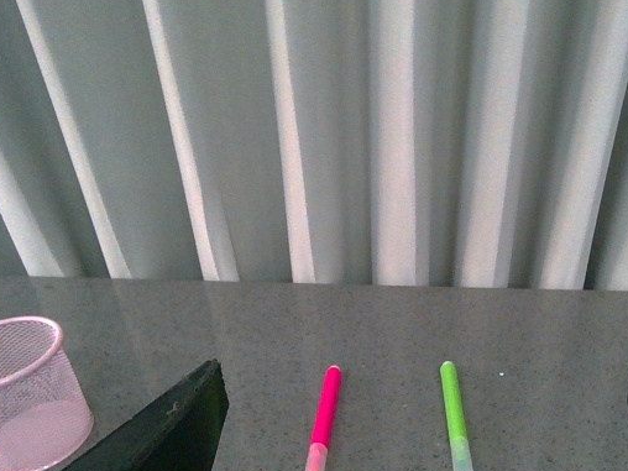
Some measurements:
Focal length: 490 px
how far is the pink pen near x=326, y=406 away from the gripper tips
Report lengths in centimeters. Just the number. 36.6
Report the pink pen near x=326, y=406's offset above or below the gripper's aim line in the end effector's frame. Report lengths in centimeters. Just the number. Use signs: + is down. 26.4
